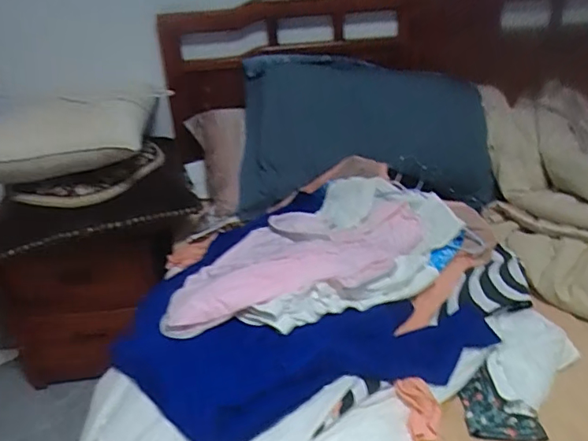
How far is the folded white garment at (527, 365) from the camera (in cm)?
97.2
